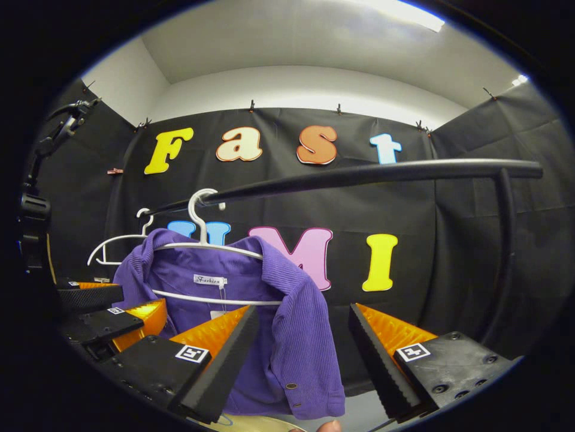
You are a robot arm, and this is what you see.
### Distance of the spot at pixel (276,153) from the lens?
approx. 34.0 inches

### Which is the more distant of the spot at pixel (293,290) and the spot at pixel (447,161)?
the spot at pixel (293,290)

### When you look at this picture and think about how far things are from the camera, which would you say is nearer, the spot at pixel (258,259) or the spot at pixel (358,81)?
the spot at pixel (258,259)

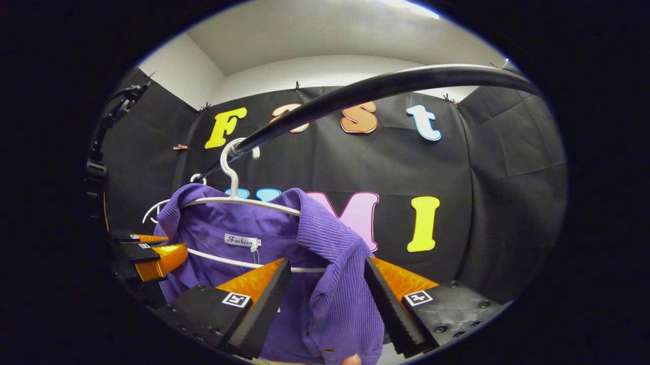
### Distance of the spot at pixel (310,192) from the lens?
approx. 28.3 inches

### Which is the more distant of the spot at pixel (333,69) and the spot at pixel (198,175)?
the spot at pixel (333,69)

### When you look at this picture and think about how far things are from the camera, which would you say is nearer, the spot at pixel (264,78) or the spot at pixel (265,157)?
the spot at pixel (265,157)

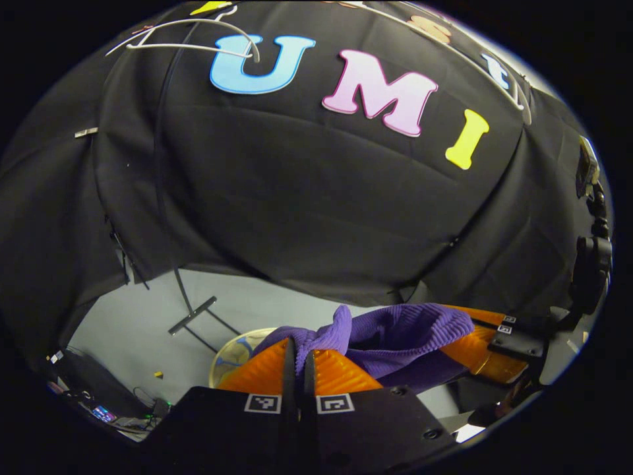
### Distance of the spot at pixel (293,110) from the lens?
approx. 21.1 inches

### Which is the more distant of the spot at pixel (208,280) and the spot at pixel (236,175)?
the spot at pixel (208,280)

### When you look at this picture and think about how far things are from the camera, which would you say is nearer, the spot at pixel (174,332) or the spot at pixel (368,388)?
the spot at pixel (368,388)

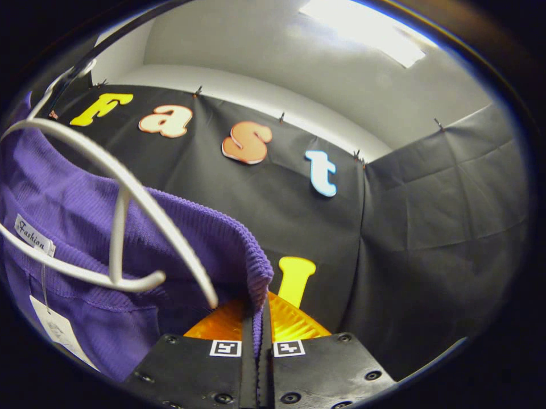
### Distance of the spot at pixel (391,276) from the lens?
approx. 24.0 inches

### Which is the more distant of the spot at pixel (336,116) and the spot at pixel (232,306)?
the spot at pixel (336,116)

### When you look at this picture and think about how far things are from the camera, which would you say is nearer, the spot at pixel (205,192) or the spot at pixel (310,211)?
the spot at pixel (205,192)

